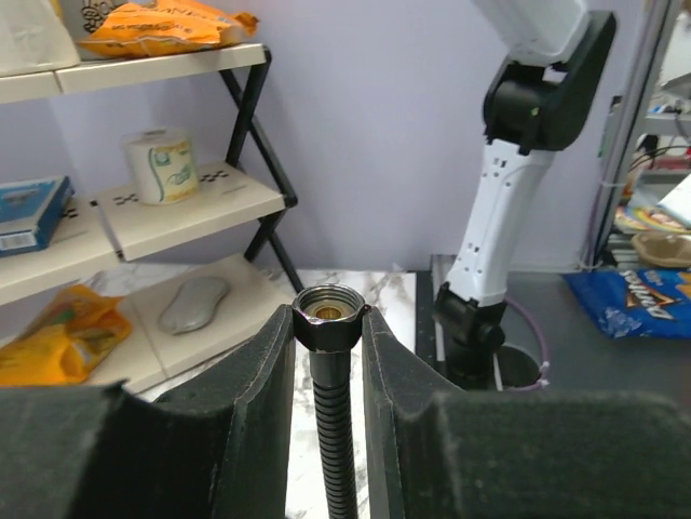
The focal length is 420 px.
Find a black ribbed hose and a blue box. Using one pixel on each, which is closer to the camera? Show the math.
Black ribbed hose: at (329, 368), depth ≈ 14.2 cm
Blue box: at (32, 204), depth ≈ 58.2 cm
Compare the depths: 14.2 < 58.2
Closer to the camera: black ribbed hose
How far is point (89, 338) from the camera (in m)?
0.62
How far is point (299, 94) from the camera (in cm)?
75.4
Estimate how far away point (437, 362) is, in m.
0.65
